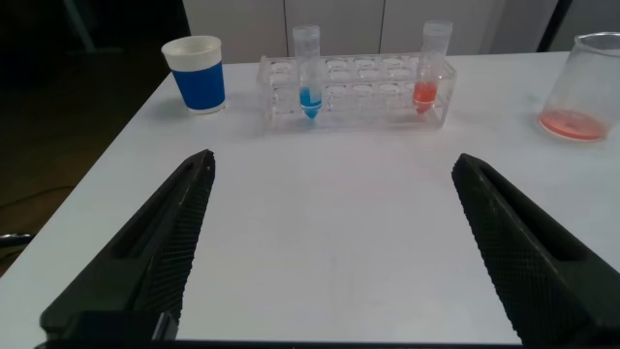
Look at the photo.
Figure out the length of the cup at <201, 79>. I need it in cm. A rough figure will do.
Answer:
11 cm
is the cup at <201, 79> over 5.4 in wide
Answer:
no
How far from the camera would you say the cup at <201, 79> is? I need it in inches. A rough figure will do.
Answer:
17 in
